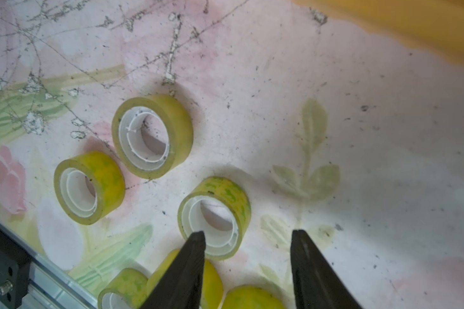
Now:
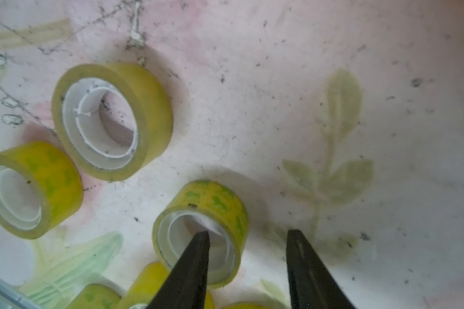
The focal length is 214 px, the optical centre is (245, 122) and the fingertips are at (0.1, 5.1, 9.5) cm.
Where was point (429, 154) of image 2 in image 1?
[380, 161]
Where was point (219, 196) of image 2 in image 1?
[230, 189]
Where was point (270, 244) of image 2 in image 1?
[266, 233]
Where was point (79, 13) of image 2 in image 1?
[131, 61]
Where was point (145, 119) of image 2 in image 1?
[174, 134]
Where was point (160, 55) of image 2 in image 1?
[185, 89]
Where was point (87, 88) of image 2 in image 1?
[136, 113]
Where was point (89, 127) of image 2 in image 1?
[134, 140]
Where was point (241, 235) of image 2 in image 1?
[244, 222]
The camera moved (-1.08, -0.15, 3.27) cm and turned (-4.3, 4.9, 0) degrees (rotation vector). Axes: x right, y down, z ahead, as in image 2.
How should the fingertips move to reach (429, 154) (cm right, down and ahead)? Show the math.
In image 1: (380, 161)
Lens distortion: small
Corrected for the turn = (380, 161) rotated by (4.3, -4.9, 0) degrees = (354, 143)
Parallax in x = 354 - 429 = -75 px
Pixels from centre = 354 - 245 = 109 px
Depth = (focal length * move right - pixels from centre * move ahead) / parallax = (214 * (-1.08) - 109 * 3.27) / (-75) = (-231.12 - 356.43) / (-75) = -587.55 / (-75) = 7.8 cm
Right of the camera = (x - centre x) * depth / focal length = (429 - 245) * 7.8 / 214 = 6.7 cm
Down from the camera = (y - centre y) * depth / focal length = (154 - 122) * 7.8 / 214 = 1.2 cm
Offset = (right, down, depth) - fingertips = (6.7, 1.2, 7.8) - (0.1, 5.1, 9.5) = (6.6, -3.9, -1.7) cm
Would the fingertips close on that exact spot? no
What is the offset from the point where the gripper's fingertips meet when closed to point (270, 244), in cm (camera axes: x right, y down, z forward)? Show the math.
In image 1: (266, 233)
Lens distortion: small
Corrected for the turn = (266, 233) rotated by (4.3, -4.9, 0) degrees = (247, 213)
Parallax in y = 213 - 244 = -31 px
Pixels from centre = 213 - 122 = 91 px
Depth = (focal length * move down - pixels from centre * move ahead) / parallax = (214 * (-0.15) - 91 * 3.27) / (-31) = (-32.1 - 297.57) / (-31) = -329.67 / (-31) = 10.6 cm
Right of the camera: about 1.3 cm
Down from the camera: about 5.7 cm
Offset = (right, down, depth) - fingertips = (1.3, 5.7, 10.6) - (0.1, 5.1, 9.5) = (1.2, 0.6, 1.1) cm
Would the fingertips close on that exact spot? maybe
